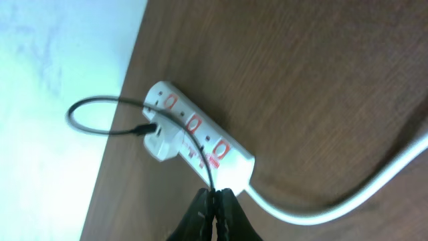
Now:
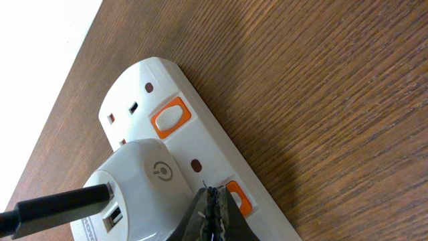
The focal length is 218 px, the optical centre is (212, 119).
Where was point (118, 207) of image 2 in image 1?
[159, 129]
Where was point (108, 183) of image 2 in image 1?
[155, 122]
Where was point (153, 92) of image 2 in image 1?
[162, 94]
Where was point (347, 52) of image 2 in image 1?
[219, 64]
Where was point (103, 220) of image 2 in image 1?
[156, 135]
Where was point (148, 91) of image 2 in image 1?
[160, 94]
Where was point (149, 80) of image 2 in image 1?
[160, 90]
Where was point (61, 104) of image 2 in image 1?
[117, 118]
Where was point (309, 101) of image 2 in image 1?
[214, 83]
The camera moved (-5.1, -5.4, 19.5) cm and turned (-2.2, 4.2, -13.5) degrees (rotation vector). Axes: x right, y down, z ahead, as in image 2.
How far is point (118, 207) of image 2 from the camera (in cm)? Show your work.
In image 1: (159, 129)
Lens distortion: small
Corrected for the turn = (159, 129) rotated by (2.2, -4.2, 13.5) degrees = (142, 106)
Disparity in y = 106 - 207 = -101 px
Pixels from centre = 106 - 119 = -13 px
Depth = (focal length * move down - pixels from centre * move ahead) / disparity = (218 * (-5.4) - (-13) * 19.5) / (-101) = (-1177.2 - (-253.5)) / (-101) = -923.7 / (-101) = 9.1 cm
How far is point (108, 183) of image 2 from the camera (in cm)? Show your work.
In image 1: (155, 122)
Lens distortion: small
Corrected for the turn = (155, 122) rotated by (2.2, -4.2, 13.5) degrees = (140, 98)
Disparity in y = 98 - 183 = -85 px
Pixels from centre = 98 - 119 = -21 px
Depth = (focal length * move down - pixels from centre * move ahead) / disparity = (218 * (-5.4) - (-21) * 19.5) / (-85) = (-1177.2 - (-409.5)) / (-85) = -767.7 / (-85) = 9.0 cm
